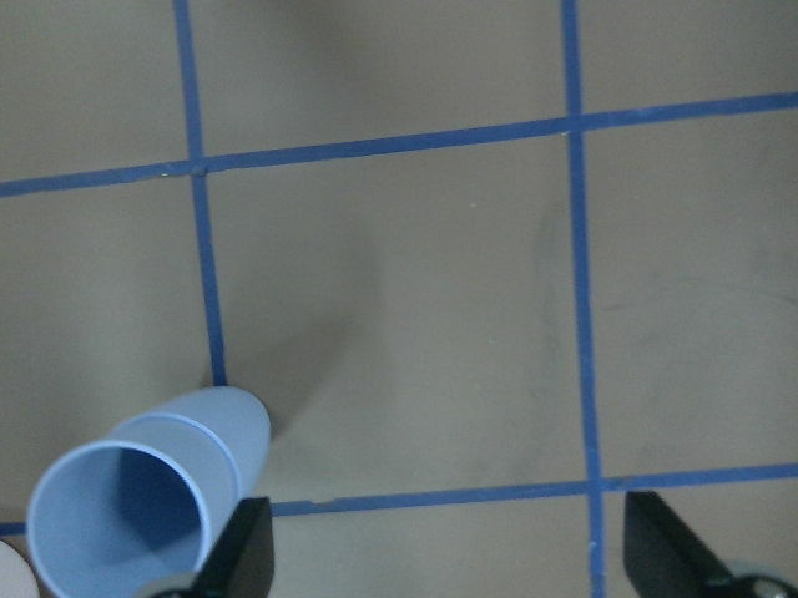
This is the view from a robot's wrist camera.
Which way and how far, horizontally and vertically, to line the fingers up with the cup near column 131, row 510? 16.3 centimeters to the left, then 7.5 centimeters down.
Does the TCP fall short of the cup near column 131, row 510 after 8 centimeters along its heading? Reply YES or NO. YES.
